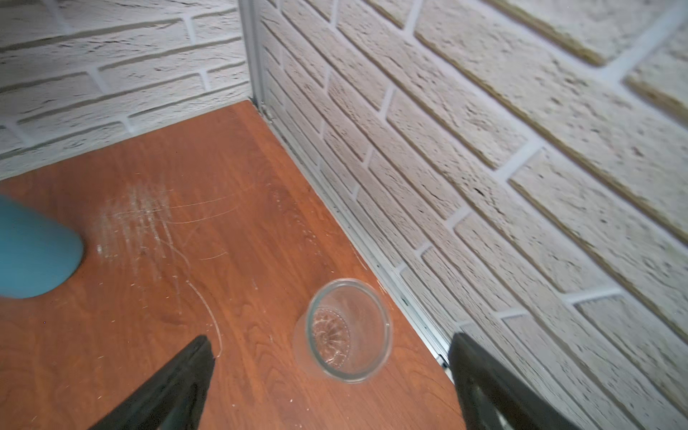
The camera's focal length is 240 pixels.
Looking down from my wrist, is the blue vase seen at <51, 258> off to my left? Answer: yes
What's the camera's distance to the blue vase seen at <51, 258>? Answer: 32.0 cm
